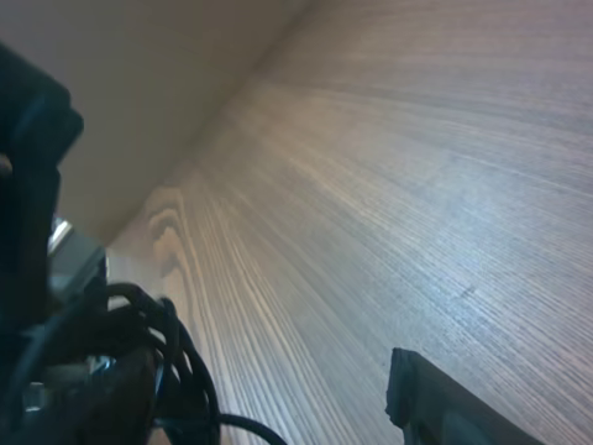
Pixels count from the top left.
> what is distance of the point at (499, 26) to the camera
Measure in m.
The depth is 0.425 m.
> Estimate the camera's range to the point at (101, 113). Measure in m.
That's 0.792 m.
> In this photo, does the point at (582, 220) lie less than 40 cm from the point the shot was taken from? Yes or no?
yes
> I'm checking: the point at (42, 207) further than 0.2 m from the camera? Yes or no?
no
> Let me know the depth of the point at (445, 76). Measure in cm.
Close to 44.2 cm.
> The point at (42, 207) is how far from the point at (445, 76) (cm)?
Around 42.8 cm, point to point.
